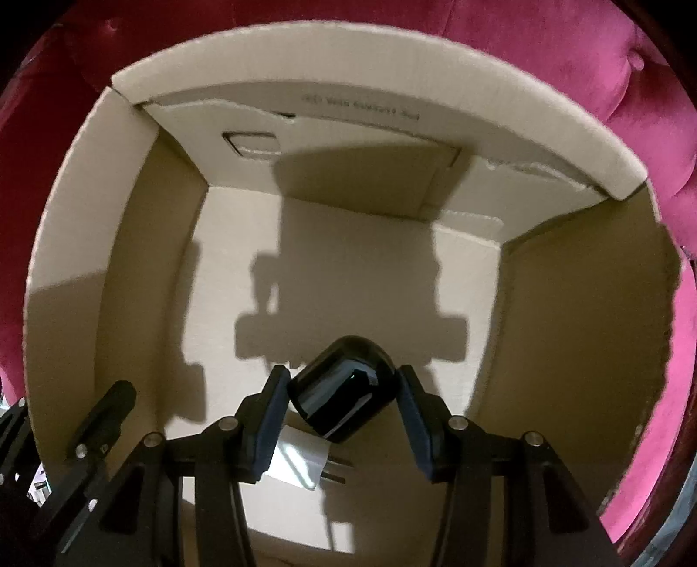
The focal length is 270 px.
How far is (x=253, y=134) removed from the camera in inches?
3.88

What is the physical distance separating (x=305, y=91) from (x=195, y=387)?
0.172m

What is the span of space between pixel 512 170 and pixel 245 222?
0.490ft

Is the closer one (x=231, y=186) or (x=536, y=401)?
(x=536, y=401)

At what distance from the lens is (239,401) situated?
0.149m

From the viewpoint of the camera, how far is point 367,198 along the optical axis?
0.137 m

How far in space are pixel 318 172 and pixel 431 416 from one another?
119 millimetres

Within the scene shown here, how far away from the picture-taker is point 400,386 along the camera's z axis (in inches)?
4.22

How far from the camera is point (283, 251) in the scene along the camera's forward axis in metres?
0.155

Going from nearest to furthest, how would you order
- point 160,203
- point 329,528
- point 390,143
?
point 390,143 → point 160,203 → point 329,528

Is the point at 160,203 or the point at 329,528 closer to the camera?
the point at 160,203

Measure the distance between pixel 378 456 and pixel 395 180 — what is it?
153mm

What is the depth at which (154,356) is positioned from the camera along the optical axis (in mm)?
140

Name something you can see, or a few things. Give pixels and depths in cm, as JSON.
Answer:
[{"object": "box", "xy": [130, 271], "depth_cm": 10.4}]

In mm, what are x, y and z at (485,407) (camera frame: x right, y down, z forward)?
(84, 63, 137)

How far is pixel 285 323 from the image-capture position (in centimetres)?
15.1

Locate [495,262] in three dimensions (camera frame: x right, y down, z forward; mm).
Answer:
(95, -25, 149)

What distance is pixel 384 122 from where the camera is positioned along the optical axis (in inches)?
3.02
